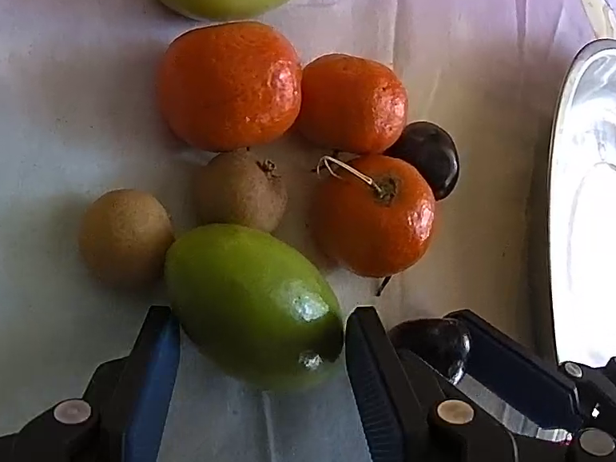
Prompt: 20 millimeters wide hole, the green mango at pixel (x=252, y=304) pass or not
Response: no

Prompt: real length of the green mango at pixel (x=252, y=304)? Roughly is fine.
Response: 49 millimeters

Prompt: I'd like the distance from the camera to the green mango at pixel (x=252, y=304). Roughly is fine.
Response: 106 millimeters

